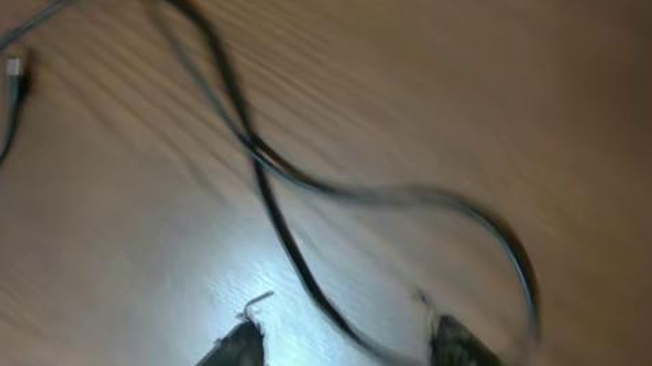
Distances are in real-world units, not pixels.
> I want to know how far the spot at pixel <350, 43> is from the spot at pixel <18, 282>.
I get 318 mm.
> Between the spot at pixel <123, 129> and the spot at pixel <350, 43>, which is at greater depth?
It's the spot at pixel <123, 129>.
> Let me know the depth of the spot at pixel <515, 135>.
The depth is 243 mm.
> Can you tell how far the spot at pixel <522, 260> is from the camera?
247 mm, roughly.
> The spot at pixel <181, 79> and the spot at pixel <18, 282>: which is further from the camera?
The spot at pixel <18, 282> is further away.
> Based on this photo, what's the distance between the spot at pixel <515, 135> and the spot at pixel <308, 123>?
Estimated: 120 mm.
